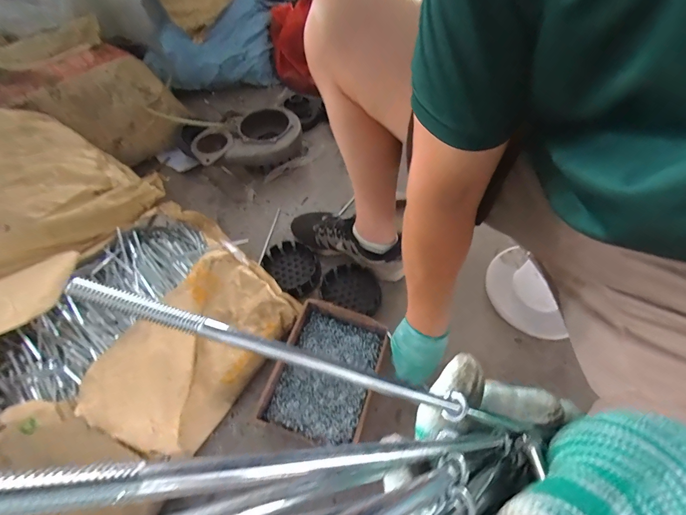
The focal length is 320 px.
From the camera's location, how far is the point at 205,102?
102.0 cm

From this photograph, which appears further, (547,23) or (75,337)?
(75,337)

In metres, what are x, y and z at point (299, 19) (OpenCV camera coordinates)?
(-0.138, -0.764, 1.041)

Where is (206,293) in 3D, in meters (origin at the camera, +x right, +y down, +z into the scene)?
(-0.270, 0.072, 0.644)

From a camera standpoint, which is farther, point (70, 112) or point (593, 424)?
point (70, 112)

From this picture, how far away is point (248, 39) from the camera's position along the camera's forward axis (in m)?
1.018

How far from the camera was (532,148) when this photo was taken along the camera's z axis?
32.3 centimetres

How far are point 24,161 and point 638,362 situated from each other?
98.7 centimetres

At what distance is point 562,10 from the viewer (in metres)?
0.186

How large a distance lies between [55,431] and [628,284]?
2.525ft

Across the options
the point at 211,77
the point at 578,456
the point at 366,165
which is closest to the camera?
the point at 578,456

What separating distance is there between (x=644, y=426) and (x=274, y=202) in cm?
81.4

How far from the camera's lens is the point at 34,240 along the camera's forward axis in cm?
62.0

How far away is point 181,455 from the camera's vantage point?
1.770ft

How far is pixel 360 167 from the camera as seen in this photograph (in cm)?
53.6

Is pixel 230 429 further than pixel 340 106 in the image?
Yes

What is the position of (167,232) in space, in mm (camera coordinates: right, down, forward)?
(-428, -62, 793)

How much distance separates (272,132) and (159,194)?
1.157 ft

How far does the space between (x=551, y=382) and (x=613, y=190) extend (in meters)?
0.520

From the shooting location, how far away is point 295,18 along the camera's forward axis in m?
1.036

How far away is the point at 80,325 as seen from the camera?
635 millimetres

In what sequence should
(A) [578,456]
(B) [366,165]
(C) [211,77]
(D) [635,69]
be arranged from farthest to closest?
(C) [211,77]
(B) [366,165]
(D) [635,69]
(A) [578,456]

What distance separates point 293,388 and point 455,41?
57.1 centimetres
